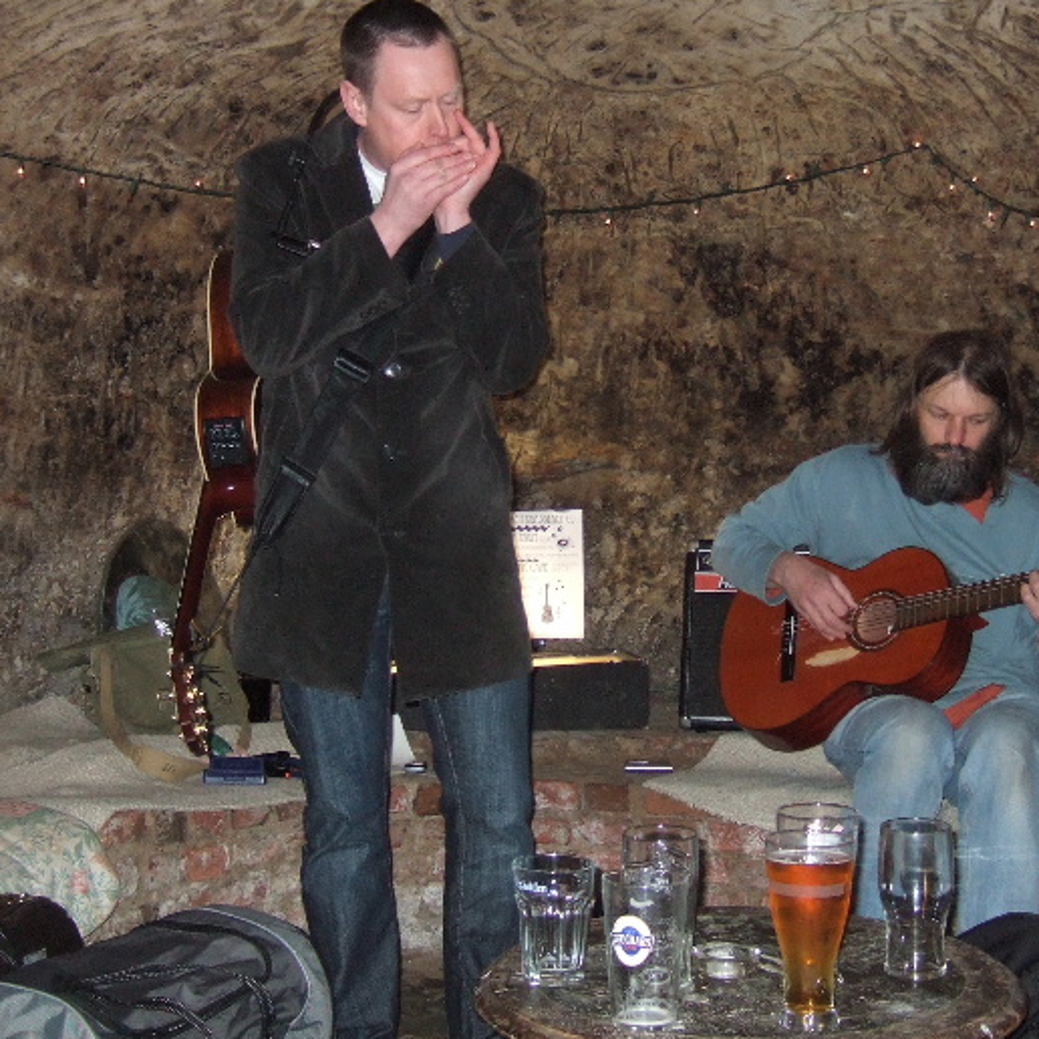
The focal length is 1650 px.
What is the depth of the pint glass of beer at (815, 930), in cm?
163.7
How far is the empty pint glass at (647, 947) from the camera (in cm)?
168.2
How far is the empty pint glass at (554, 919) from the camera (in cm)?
176.8
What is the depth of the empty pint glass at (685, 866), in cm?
172.1
